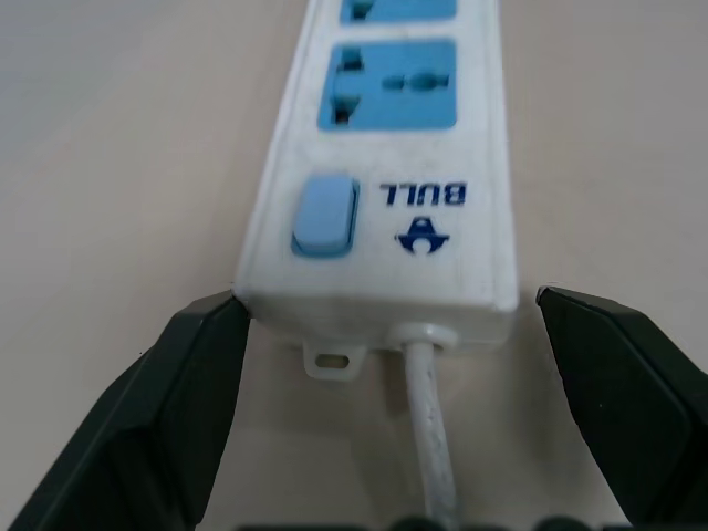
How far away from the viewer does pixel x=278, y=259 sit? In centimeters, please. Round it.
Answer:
9
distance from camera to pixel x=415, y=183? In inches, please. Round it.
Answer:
4
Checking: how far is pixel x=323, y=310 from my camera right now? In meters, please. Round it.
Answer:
0.09
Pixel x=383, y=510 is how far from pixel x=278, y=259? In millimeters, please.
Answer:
58
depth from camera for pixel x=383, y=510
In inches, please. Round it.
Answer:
4
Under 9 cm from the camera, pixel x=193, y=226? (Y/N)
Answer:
N.
